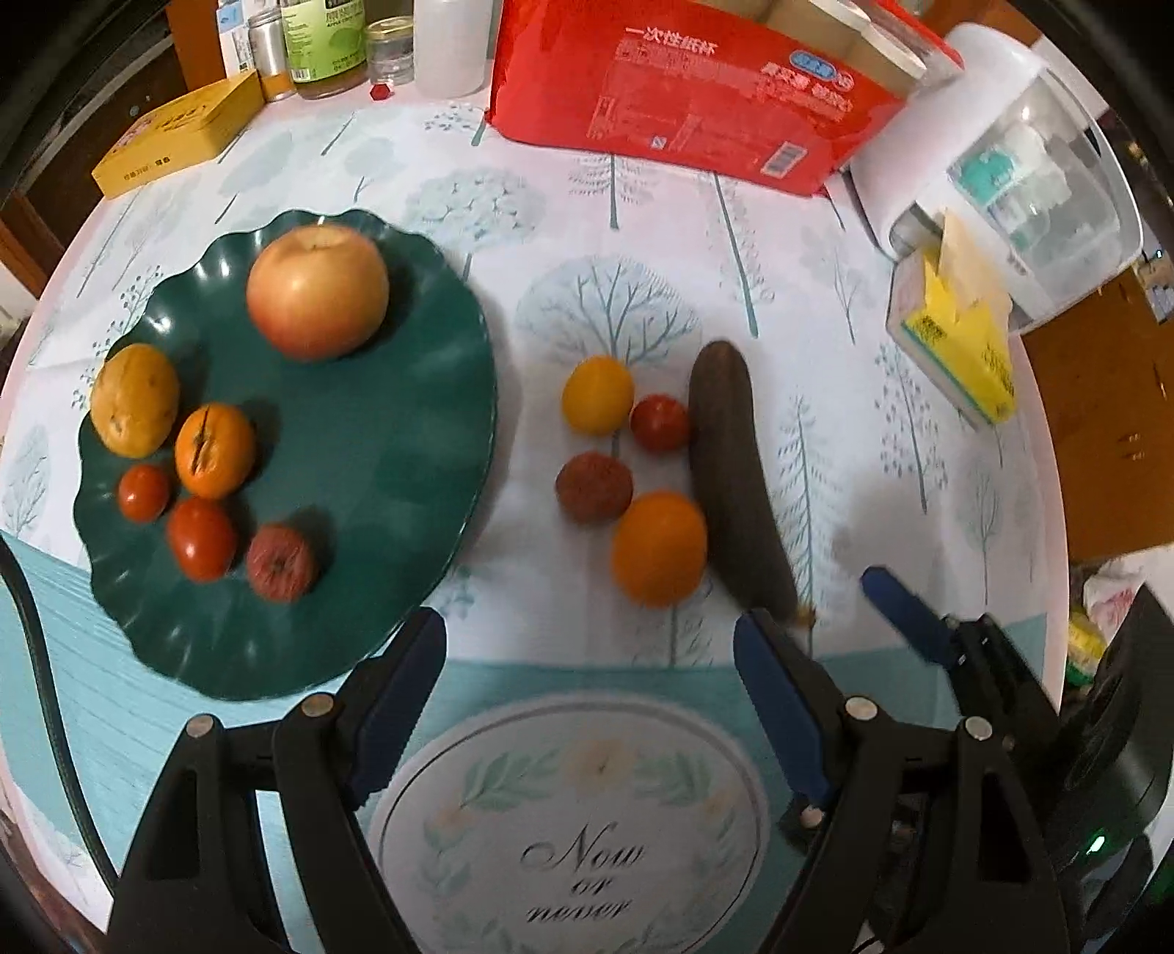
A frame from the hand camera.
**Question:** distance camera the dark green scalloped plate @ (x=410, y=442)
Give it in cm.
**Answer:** 18.4

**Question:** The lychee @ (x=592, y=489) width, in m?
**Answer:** 0.032

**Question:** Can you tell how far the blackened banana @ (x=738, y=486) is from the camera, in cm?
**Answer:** 18.6

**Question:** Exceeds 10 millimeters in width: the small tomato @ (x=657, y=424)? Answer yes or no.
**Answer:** Yes

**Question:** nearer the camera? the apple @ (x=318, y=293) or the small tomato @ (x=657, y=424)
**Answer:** apple

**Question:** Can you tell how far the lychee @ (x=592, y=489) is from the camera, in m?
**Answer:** 0.178

